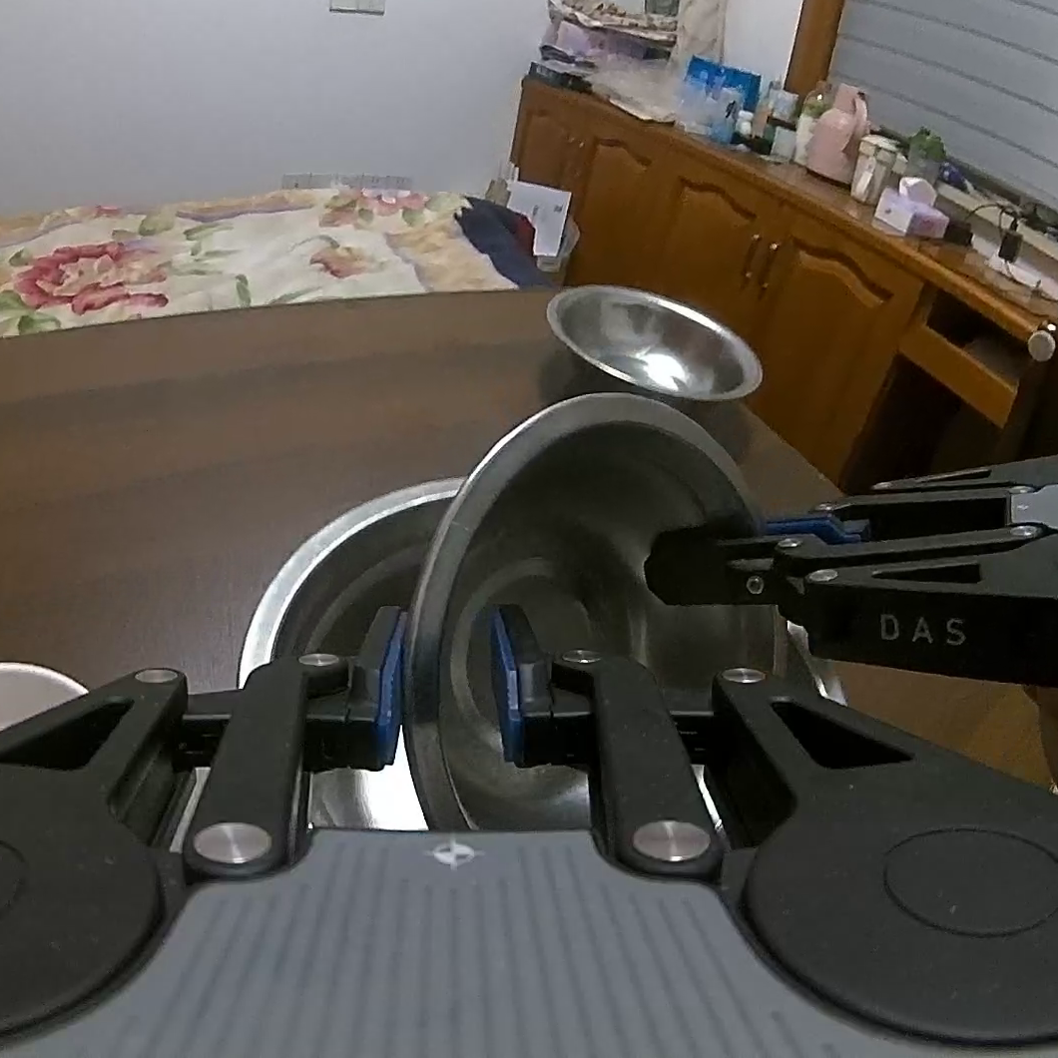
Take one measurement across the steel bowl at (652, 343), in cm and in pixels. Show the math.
Real size ~ 13.9 cm
Edges: (548, 306), (760, 383)
Size in the image = sqrt((760 - 548)**2 + (383 - 306)**2) = 226 px
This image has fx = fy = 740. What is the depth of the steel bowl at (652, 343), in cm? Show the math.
Depth = focal length * real size / size in the image = 740 * 13.9 / 226 = 45.5 cm
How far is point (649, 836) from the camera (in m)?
0.060
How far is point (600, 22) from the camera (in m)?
1.957
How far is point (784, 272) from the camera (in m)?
1.444
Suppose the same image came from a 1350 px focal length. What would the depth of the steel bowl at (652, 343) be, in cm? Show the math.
Depth = focal length * real size / size in the image = 1350 * 13.9 / 226 = 83.0 cm
